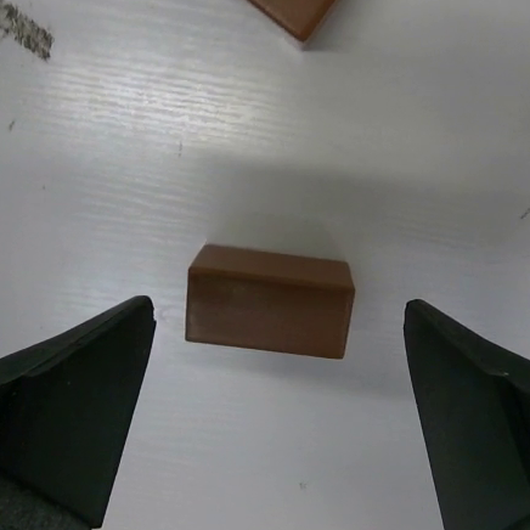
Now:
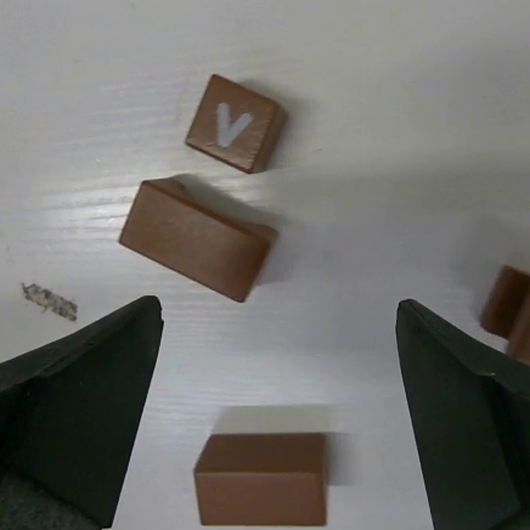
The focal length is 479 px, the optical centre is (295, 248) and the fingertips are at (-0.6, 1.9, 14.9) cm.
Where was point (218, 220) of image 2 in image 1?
out of view
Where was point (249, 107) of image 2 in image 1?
out of view
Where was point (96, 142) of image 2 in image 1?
out of view
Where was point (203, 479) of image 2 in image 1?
[197, 282]
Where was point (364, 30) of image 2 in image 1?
out of view
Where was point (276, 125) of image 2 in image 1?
out of view
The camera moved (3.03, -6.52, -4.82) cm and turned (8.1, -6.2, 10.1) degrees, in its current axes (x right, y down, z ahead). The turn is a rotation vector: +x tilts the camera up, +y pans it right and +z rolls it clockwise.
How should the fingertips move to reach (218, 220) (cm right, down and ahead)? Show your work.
Same point in image 1: out of view, so can't triangulate
Depth ≈ 19.4 cm
Right of the camera = (x − centre x) × depth ÷ focal length = (218 − 295) × 19.4 ÷ 479 = -3.1 cm
Down from the camera = (y − centre y) × depth ÷ focal length = (220 − 248) × 19.4 ÷ 479 = -1.1 cm
From the fingertips = (right, down, depth) − fingertips = (-3.1, -1.1, 19.4) − (-0.6, 1.9, 14.9) = (-2.5, -3.0, 4.5) cm
Would closing now pinch that exact spot? no
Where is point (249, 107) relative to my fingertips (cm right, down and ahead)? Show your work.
Same point in image 1: out of view, so can't triangulate
Depth ≈ 18.5 cm
Right of the camera = (x − centre x) × depth ÷ focal length = (249 − 295) × 18.5 ÷ 479 = -1.8 cm
Down from the camera = (y − centre y) × depth ÷ focal length = (107 − 248) × 18.5 ÷ 479 = -5.4 cm
From the fingertips = (right, down, depth) − fingertips = (-1.8, -5.4, 18.5) − (-0.6, 1.9, 14.9) = (-1.2, -7.3, 3.6) cm
Would closing now pinch that exact spot? no
